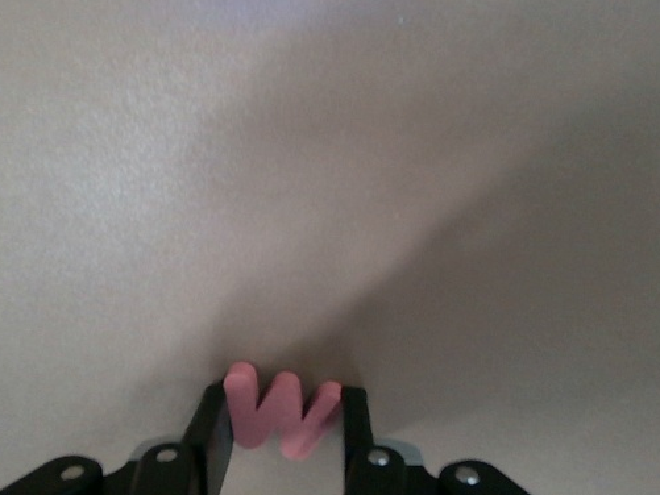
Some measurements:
<question>Along the viewing direction, how far away is the spot at [30, 107]?</question>
<answer>Around 14.0 centimetres</answer>
<question>Can you estimate how far the spot at [49, 184] is from the spot at [121, 263]?</question>
<answer>Around 3.1 centimetres</answer>
<question>If I drew a straight line from the spot at [365, 273] to the spot at [449, 378], how long would it be?</question>
<answer>Around 4.2 centimetres</answer>
